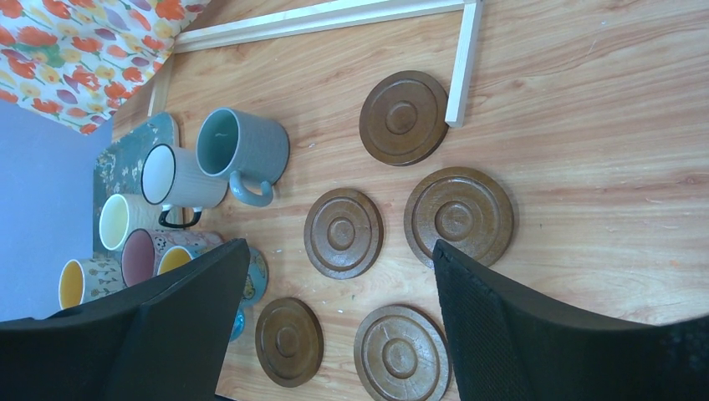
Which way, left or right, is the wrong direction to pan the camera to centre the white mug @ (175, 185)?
right
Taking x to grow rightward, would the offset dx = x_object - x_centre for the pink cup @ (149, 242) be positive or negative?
negative
